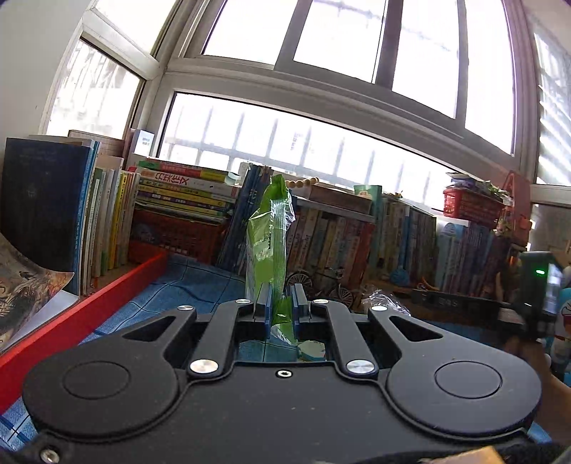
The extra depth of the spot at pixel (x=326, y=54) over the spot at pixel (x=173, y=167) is 16.6 cm.
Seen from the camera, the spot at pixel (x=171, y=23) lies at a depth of 67.5 cm.
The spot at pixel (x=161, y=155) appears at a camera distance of 83.2 cm.
